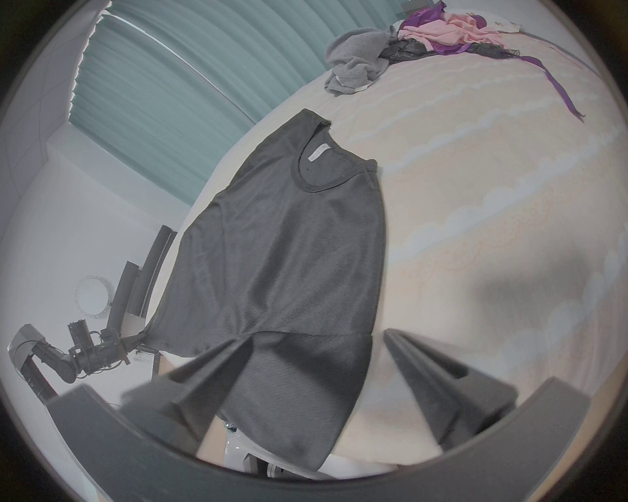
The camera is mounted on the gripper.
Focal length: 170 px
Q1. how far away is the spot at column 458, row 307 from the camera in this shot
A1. The camera is 6.5 cm from the spot at column 458, row 307.

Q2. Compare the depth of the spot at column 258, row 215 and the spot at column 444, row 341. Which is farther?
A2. Probably the spot at column 258, row 215.

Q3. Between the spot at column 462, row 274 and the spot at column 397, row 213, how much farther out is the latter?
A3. 3.8 cm behind.

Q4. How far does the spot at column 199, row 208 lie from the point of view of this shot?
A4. Around 63.3 cm.

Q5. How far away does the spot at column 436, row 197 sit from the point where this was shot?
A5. I'd say 9.4 cm.

